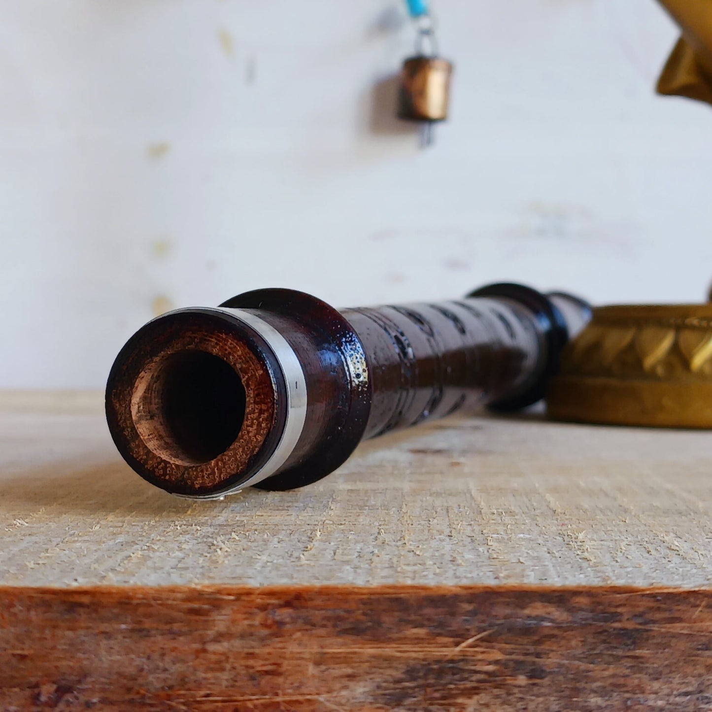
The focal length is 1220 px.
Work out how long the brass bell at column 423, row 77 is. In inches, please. 2
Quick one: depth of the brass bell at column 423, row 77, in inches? 19
